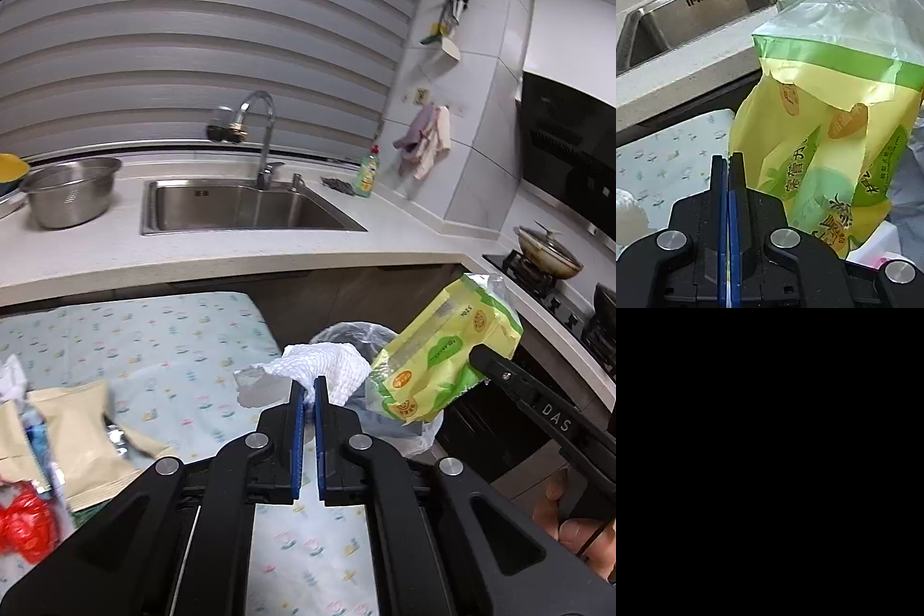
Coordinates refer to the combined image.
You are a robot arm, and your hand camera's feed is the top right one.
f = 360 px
(1) What is the distance between the camera and the yellow-green snack bag seen at 832,129? Tell me briefly.
Solution: The depth is 12.3 centimetres.
(2) In this picture, how far from the camera is the surface at 638,271? Tell me briefly.
Solution: The depth is 7.2 centimetres.
(3) How far is it from the surface at 833,91 over to the yellow-green snack bag seen at 832,129? Tell me briefly.
Solution: It's about 1.3 centimetres.
(4) So how far away from us is the surface at 860,57 in this picture? Tell me briefly.
Solution: Approximately 11.5 centimetres.
(5) how much further back is the surface at 647,83 compared to the surface at 833,91
Tell me briefly.
Solution: My estimate is 42.7 centimetres.
(6) From the camera, how far is the surface at 867,294? Tell me briefly.
Solution: 7.8 centimetres from the camera.
(7) From where the camera is, is the surface at 790,160 the more distant one compared to the surface at 883,92?
Solution: yes
